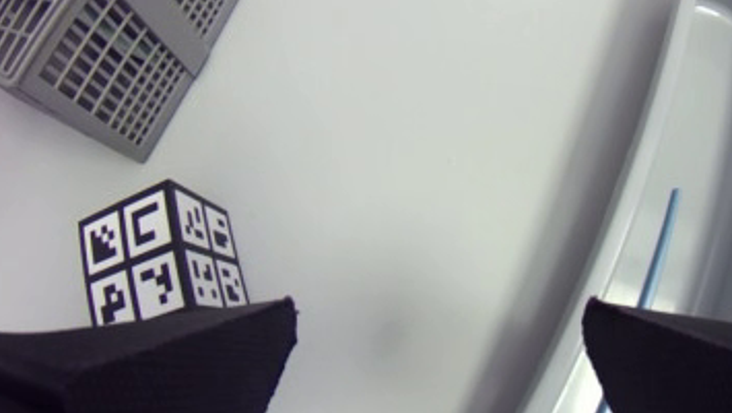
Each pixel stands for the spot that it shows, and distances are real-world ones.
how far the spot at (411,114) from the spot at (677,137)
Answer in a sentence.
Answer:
It's about 14.9 centimeters.
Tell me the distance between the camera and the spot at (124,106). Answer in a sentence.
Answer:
I'd estimate 23.3 centimeters.
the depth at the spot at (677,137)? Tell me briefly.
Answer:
Approximately 21.3 centimeters.
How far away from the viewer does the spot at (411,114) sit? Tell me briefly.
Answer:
24.6 centimeters, roughly.
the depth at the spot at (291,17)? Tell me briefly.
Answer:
About 27.7 centimeters.
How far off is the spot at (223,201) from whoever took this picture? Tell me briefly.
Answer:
25.4 centimeters from the camera.
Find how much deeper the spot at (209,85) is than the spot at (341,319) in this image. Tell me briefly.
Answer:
Around 4.9 centimeters, I think.
